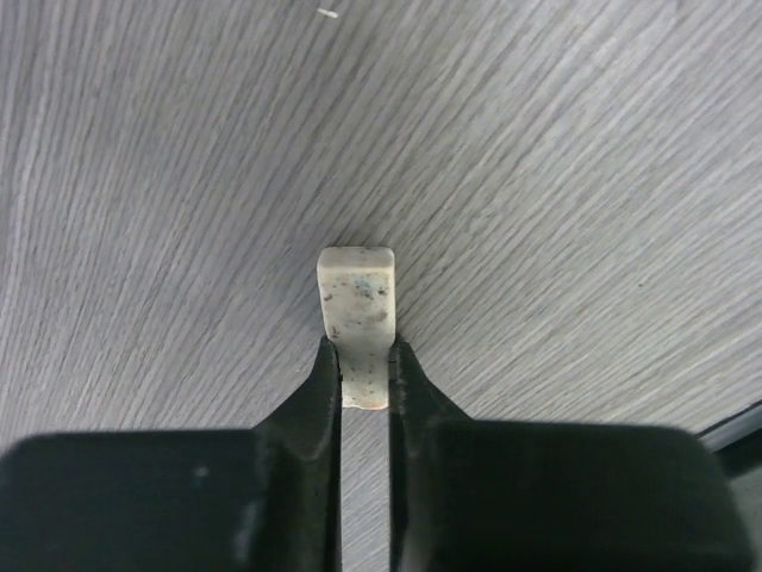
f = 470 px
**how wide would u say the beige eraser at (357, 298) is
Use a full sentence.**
To fit around the beige eraser at (357, 298), the fingers should spread 0.020 m.

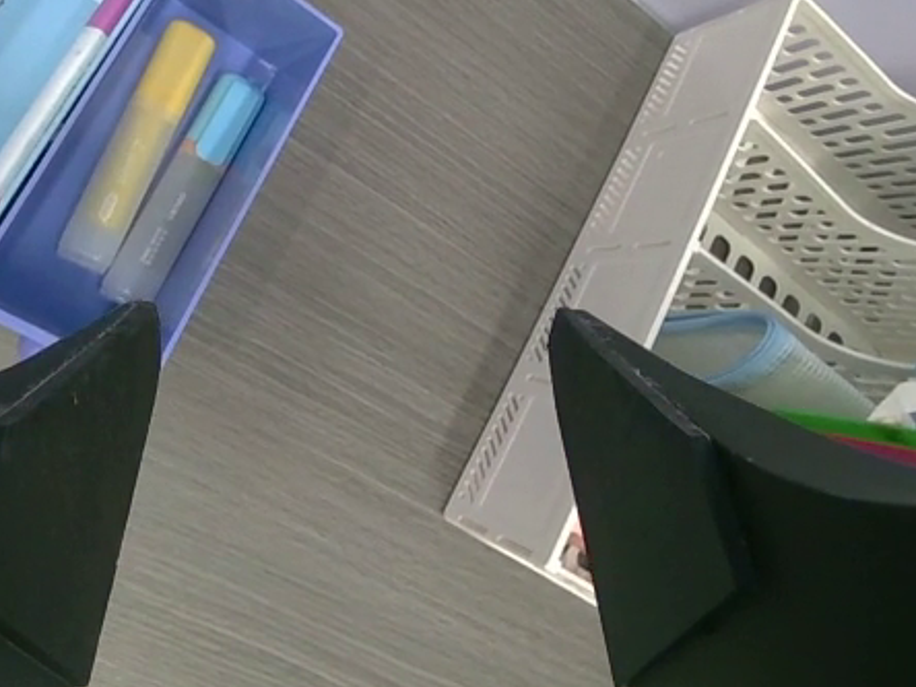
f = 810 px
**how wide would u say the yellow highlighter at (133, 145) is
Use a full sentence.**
To fit around the yellow highlighter at (133, 145), the fingers should spread 0.023 m.

